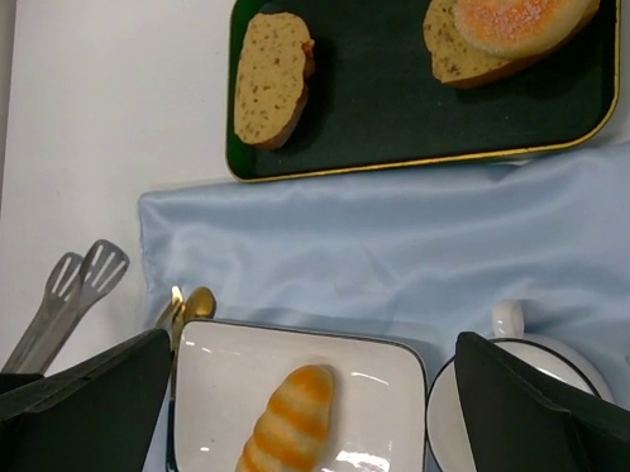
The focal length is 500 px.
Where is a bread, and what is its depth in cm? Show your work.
Pixel: (275, 66)
Edges: (259, 146), (287, 13)
Span in pixels = √((287 − 259)² + (146 − 13)²) = 136 px
True span ≈ 11.1 cm
Depth = focal length × true span / span in pixels = 500 × 11.1 / 136 = 40.8 cm
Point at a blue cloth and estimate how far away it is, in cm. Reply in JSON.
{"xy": [407, 256], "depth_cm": 36.9}
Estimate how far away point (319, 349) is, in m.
0.392
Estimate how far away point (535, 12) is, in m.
0.274
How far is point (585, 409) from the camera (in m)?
0.085
